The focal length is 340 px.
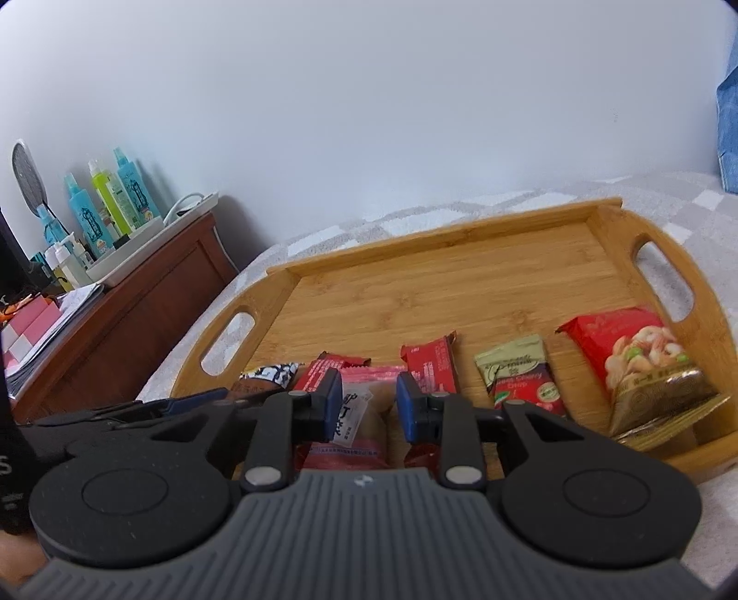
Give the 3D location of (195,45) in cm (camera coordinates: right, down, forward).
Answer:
(-29.9, -44.1, 43.7)

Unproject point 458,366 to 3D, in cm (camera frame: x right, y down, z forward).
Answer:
(5.5, 4.2, 19.2)

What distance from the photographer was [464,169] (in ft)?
1.563

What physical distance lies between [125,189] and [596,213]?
0.771 metres

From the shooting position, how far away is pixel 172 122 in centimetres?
54.2

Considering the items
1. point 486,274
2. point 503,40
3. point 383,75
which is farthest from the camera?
point 383,75

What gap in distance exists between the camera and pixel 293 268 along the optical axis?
0.366 metres

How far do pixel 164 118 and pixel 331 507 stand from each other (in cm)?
74.0

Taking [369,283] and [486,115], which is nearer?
[369,283]

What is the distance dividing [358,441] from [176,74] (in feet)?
2.233

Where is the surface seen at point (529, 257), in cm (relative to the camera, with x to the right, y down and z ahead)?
(13.0, -2.8, 24.9)

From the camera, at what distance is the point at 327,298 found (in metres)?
0.312

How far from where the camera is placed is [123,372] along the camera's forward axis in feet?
1.233

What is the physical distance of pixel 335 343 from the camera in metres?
0.251

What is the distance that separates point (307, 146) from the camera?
51.9 centimetres

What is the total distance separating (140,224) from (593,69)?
2.763 ft

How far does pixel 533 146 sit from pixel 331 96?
0.310 meters

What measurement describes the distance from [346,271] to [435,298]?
0.117 m

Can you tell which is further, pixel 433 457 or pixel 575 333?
pixel 575 333

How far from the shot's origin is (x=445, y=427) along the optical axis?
0.078m

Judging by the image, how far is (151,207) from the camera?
603 millimetres

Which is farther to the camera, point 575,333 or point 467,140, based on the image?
point 467,140

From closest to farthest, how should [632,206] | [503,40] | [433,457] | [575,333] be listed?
[433,457], [575,333], [632,206], [503,40]
